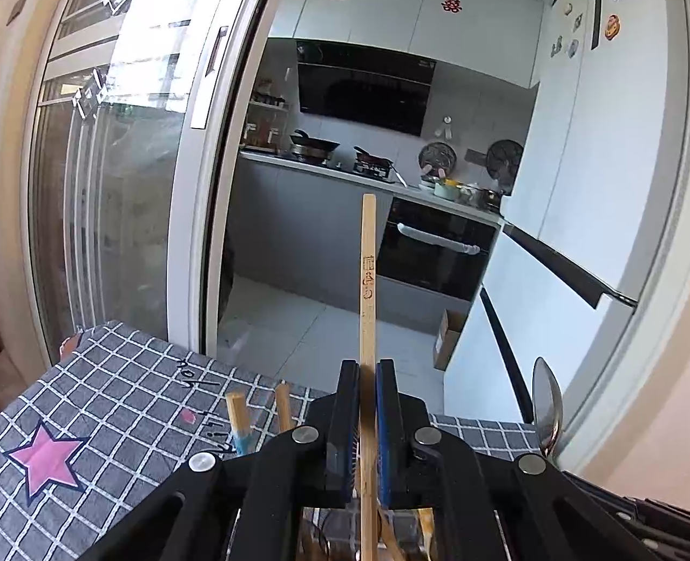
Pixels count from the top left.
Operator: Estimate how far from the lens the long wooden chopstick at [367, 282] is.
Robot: 0.139 meters
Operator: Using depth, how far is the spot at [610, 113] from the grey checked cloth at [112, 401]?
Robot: 0.992 meters
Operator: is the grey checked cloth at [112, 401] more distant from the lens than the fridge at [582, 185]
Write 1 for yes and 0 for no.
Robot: 0
